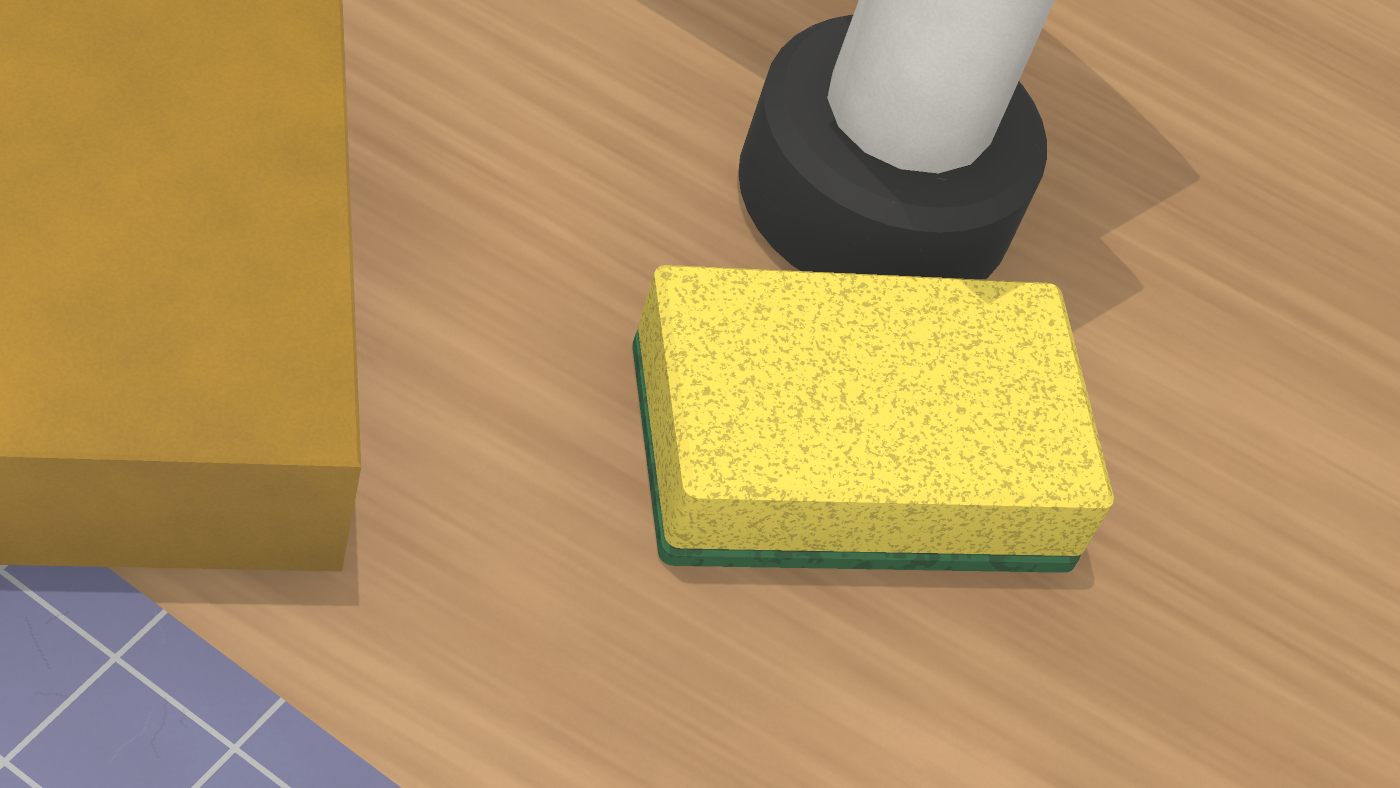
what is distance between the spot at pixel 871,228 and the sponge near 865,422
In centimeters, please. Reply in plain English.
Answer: They're about 5.7 cm apart.
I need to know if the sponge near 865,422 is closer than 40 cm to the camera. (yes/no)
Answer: no
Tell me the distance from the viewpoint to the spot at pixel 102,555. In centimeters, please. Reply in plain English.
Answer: The depth is 51.1 cm.
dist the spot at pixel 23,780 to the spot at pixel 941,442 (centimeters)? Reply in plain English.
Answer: Best guess: 20.3 cm.
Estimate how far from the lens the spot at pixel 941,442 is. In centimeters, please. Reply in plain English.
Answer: Close to 54.8 cm.
